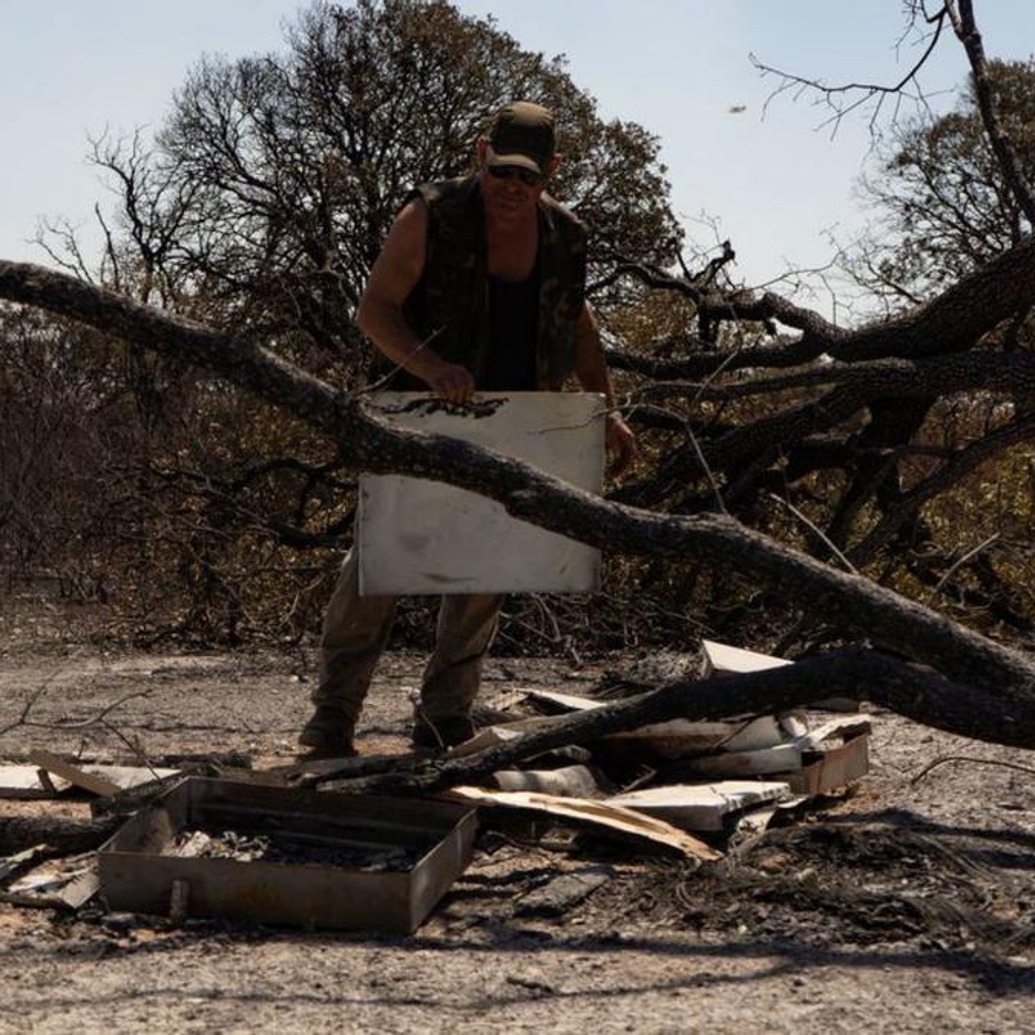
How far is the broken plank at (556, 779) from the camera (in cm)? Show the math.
Opposite edges: (492, 778), (601, 785)
Real span ≈ 27.7 cm
Span in the image = √((601 - 492)² + (785 - 778)²) = 109 px
Focal length ≈ 1780 px
Distance = focal length × real span / span in the image = 1780 × 27.7 / 109 = 452.3 cm
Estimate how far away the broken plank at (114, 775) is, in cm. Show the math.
Opposite edges: (31, 752), (180, 774)
Real span ≈ 39.8 cm
Span in the image = √((180 - 31)² + (774 - 752)²) = 151 px
Distance = focal length × real span / span in the image = 1780 × 39.8 / 151 = 469.2 cm
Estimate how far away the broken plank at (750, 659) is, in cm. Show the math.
Opposite edges: (701, 642), (789, 665)
Real span ≈ 26.6 cm
Span in the image = √((789 - 701)² + (665 - 642)²) = 91 px
Distance = focal length × real span / span in the image = 1780 × 26.6 / 91 = 520.3 cm
